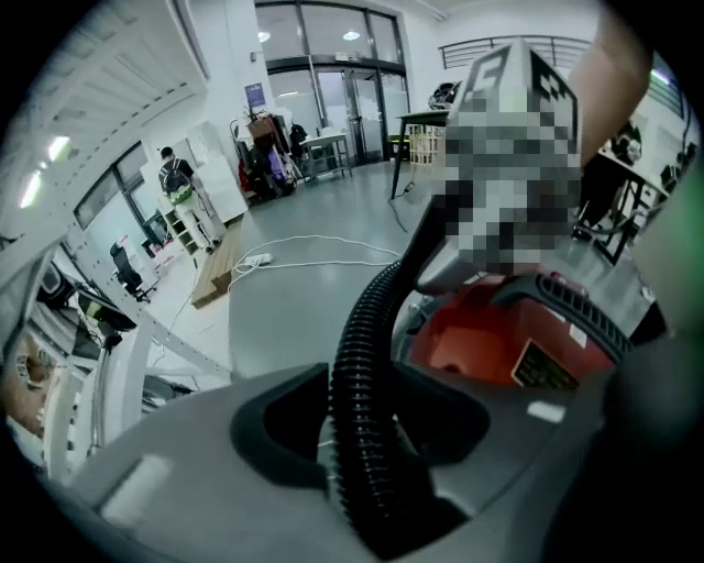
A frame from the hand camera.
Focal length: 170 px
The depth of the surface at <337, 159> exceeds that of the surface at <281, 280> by 225.0cm.
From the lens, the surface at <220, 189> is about 199.0cm away.
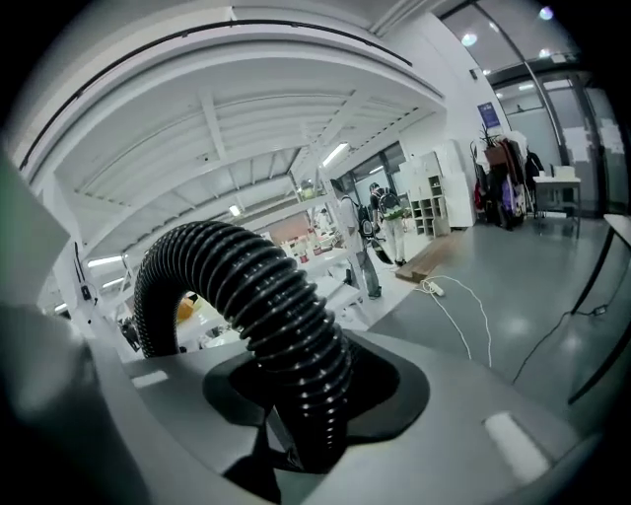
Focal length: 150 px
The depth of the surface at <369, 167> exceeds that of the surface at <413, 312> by 344.9cm.
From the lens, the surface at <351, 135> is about 295.4cm away.
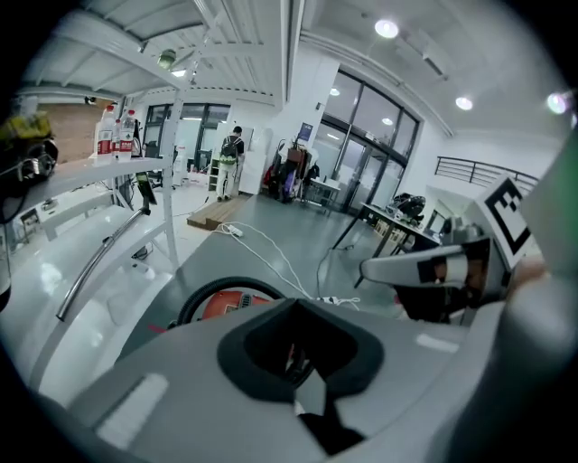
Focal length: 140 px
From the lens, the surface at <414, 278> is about 9.4cm away.
